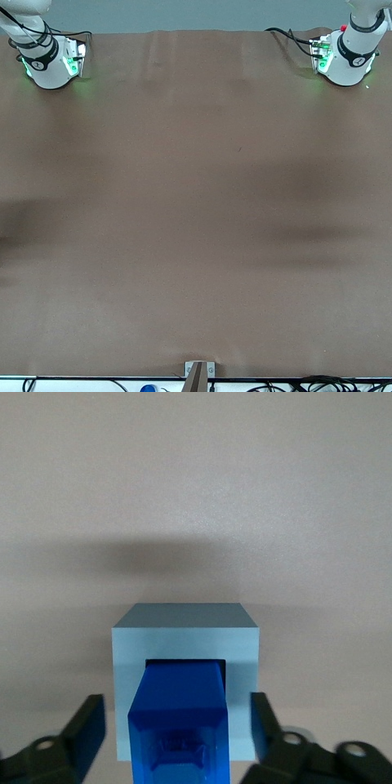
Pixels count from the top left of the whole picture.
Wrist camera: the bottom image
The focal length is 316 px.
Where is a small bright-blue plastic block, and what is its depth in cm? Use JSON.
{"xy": [179, 719], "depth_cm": 14.3}
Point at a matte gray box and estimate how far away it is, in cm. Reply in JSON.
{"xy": [184, 636], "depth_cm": 19.3}
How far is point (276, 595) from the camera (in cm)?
27.1
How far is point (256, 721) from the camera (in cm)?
12.0
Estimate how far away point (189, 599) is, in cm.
27.0
